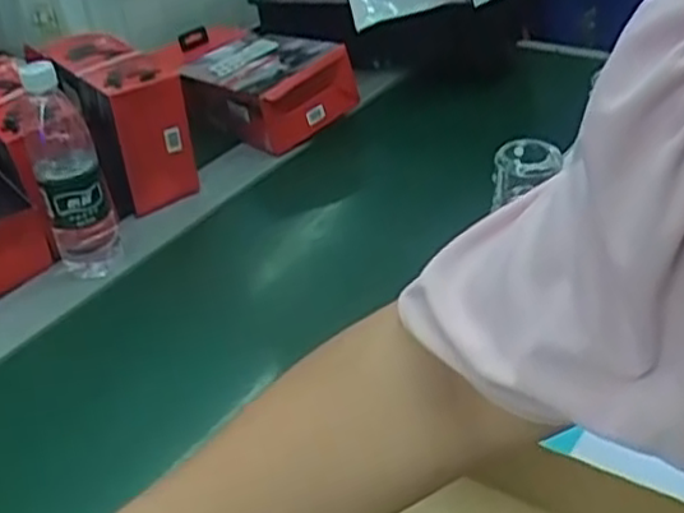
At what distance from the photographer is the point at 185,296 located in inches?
41.19

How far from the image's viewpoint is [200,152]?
1046 millimetres

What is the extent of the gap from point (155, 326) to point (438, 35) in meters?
0.578

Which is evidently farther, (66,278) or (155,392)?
(155,392)

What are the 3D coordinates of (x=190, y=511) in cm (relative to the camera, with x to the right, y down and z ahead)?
(-7.6, 12.8, 41.6)

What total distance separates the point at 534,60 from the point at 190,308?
665 millimetres

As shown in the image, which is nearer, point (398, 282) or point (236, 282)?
point (236, 282)

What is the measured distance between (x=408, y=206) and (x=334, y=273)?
0.527 ft

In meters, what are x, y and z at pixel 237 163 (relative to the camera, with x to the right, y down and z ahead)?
(-0.132, -0.117, 1.048)

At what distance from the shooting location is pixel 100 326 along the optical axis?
902 mm

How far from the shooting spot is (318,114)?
3.657 ft

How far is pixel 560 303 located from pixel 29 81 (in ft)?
1.990

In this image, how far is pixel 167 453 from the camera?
1192 mm

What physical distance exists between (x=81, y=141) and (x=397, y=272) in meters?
0.698

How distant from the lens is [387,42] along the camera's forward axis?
118.3cm

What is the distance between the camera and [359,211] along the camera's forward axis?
125.4cm

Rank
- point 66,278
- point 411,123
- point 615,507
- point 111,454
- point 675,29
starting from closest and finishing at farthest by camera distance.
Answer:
point 675,29 → point 615,507 → point 66,278 → point 111,454 → point 411,123

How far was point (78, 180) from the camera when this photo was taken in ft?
2.698

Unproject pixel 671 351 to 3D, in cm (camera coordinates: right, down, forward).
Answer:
(12.1, 3.5, 30.8)

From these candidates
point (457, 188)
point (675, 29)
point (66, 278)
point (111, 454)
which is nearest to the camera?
point (675, 29)

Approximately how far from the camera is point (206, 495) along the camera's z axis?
0.417 meters

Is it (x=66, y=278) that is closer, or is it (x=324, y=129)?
(x=66, y=278)

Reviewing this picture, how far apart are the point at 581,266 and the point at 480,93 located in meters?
0.994
